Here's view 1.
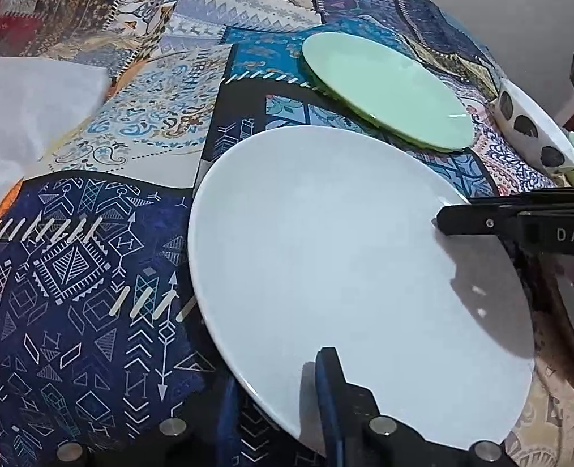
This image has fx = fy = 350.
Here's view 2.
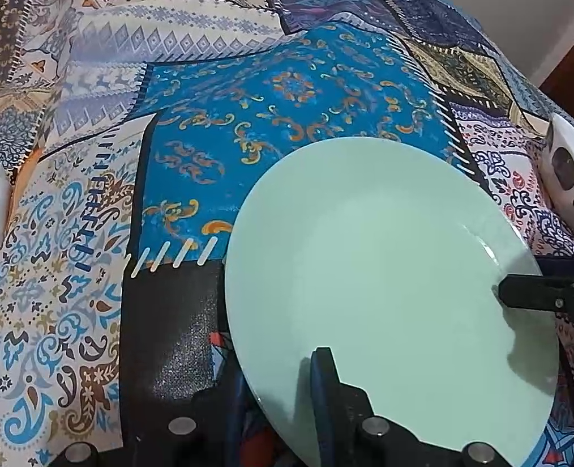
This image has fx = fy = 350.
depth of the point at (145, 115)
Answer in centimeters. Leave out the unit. 22.4
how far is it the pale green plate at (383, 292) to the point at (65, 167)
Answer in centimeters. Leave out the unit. 21.8
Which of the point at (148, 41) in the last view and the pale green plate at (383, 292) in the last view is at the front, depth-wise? pale green plate at (383, 292) in the last view
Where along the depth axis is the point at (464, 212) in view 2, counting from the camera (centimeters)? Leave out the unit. 18.2
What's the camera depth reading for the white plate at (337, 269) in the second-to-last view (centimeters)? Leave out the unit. 16.1
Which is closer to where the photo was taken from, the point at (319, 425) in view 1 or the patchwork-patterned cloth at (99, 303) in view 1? point at (319, 425) in view 1
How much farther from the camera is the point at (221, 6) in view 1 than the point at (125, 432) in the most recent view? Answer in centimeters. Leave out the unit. 33.3
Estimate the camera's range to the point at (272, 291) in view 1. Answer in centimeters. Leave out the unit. 13.7
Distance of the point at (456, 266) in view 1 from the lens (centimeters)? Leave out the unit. 18.9
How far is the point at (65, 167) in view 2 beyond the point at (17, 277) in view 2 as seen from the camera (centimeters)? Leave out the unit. 5.1
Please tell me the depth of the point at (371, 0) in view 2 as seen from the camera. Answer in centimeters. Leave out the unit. 46.3
